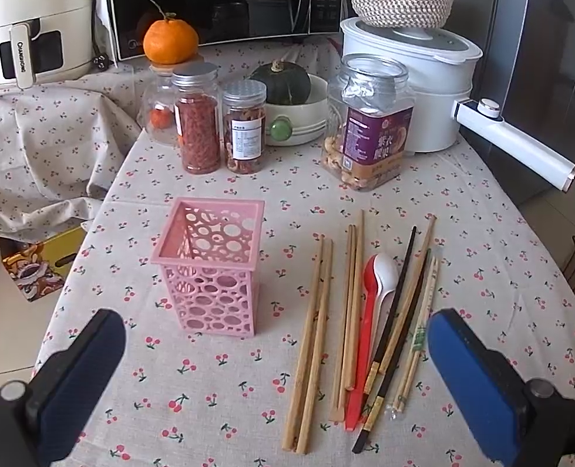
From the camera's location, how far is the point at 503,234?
424 millimetres

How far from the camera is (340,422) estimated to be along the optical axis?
0.258 m

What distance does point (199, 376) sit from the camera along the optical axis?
28.3 cm

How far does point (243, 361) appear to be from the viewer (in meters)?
0.297

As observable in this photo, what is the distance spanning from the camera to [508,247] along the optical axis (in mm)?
405

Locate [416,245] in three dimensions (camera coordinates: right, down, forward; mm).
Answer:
(153, 15, 410)

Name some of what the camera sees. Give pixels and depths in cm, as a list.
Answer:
- white cooker [417,84]: 45.1 cm
- red spoon [362,341]: 30.8 cm
- pink perforated utensil holder [213,270]: 25.7 cm
- white spoon [383,278]: 34.8 cm
- nut jar [372,130]: 41.0 cm
- squash [291,101]: 51.1 cm

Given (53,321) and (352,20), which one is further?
(352,20)

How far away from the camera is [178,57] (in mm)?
465

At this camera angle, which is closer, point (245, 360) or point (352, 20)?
point (245, 360)

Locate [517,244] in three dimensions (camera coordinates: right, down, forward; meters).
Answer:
(0.304, 0.019, 0.409)

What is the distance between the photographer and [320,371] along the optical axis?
291 millimetres

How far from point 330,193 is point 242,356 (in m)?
0.252

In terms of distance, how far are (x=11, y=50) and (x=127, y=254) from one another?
47.1 cm

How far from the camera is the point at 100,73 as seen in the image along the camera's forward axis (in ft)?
1.855

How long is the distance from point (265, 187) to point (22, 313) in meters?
0.630

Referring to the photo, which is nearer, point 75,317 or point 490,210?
point 75,317

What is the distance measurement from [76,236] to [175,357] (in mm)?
504
